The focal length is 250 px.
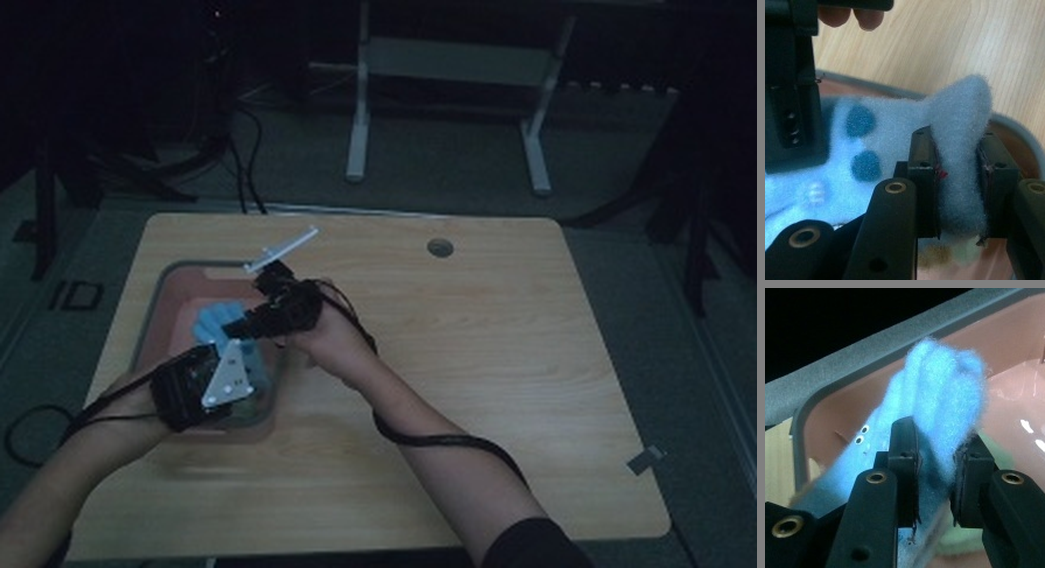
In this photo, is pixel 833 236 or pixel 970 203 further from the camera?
pixel 970 203

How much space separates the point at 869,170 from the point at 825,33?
0.336 m

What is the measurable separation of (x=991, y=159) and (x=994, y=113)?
0.186 ft

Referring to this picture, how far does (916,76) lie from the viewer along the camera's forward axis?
0.905ft

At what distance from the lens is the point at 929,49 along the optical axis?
10.86 inches

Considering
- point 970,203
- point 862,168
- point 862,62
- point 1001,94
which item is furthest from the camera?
point 862,62

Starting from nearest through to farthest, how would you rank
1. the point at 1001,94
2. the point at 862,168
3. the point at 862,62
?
the point at 862,168 < the point at 1001,94 < the point at 862,62

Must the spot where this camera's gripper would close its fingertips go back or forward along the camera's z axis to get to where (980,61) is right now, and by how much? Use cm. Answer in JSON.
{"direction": "forward", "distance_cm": 13.0}

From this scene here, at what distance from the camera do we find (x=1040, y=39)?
0.217m

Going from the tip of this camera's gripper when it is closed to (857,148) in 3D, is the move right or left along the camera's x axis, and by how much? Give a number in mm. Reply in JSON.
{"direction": "left", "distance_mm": 40}

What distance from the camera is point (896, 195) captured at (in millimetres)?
69

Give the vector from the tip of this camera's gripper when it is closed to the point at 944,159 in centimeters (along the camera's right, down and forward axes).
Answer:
(-0.7, -0.1, -2.6)

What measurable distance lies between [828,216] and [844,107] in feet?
0.166

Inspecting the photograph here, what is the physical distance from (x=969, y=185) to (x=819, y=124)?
6.3cm

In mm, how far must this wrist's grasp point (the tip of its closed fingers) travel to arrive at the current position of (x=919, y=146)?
29

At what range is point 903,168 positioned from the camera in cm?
8.8

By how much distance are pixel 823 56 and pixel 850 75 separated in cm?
6.8

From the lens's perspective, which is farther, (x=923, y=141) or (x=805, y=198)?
(x=805, y=198)

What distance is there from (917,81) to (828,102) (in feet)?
0.543

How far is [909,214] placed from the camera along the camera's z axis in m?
0.061

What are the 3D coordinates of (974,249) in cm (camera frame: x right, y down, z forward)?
(2.5, 3.9, 8.8)

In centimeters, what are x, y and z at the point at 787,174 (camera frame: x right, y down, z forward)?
(-5.1, 1.5, 11.6)

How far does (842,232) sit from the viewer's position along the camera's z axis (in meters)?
0.064

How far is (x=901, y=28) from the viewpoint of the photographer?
0.998 ft

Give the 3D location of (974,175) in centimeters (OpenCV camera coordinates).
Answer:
(2.3, 1.2, 8.3)

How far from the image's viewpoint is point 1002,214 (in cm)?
7.5

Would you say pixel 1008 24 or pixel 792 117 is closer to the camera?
pixel 792 117
